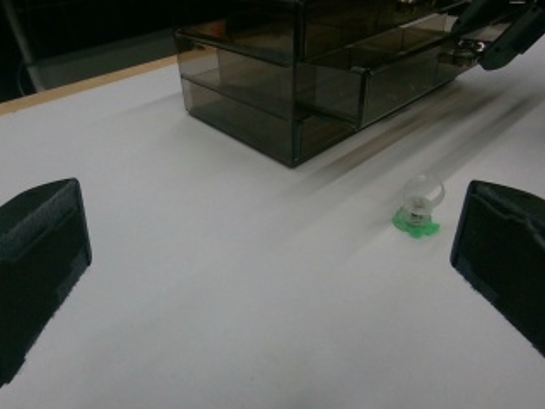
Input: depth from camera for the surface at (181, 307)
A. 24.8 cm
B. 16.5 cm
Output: B
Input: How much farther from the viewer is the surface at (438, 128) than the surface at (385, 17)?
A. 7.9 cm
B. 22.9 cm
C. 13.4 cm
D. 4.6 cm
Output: D
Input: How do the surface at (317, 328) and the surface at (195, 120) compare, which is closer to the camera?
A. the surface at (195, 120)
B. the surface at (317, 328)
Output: B
